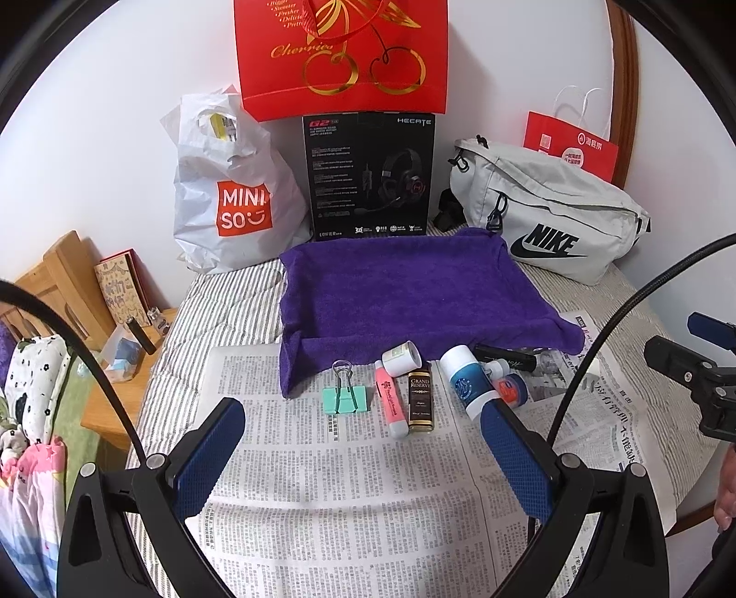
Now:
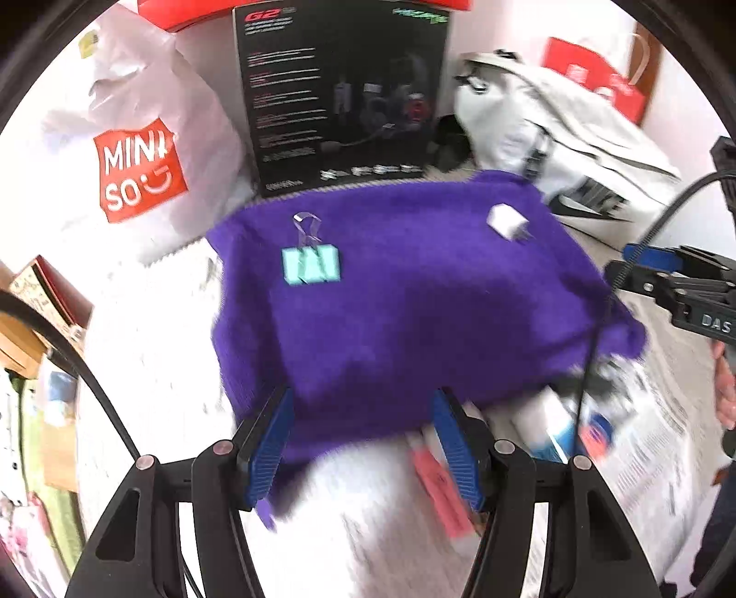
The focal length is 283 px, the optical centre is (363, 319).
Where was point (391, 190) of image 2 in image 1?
[395, 240]
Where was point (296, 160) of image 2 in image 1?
[338, 218]
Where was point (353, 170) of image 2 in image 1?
[376, 228]
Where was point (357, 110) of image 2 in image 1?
[377, 188]
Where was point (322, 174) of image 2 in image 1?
[356, 229]
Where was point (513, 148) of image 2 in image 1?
[482, 210]
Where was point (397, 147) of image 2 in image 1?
[405, 213]
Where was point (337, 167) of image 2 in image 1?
[365, 226]
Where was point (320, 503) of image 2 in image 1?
[317, 391]
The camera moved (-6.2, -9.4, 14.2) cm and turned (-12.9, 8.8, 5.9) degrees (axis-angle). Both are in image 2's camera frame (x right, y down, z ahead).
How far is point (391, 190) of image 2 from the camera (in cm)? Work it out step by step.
Same point in image 1: (395, 240)
Lens distortion: too large to triangulate
Depth ≈ 25.4 cm
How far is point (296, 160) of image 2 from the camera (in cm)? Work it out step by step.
Same point in image 1: (338, 218)
Lens distortion: too large to triangulate
Depth ≈ 27.1 cm
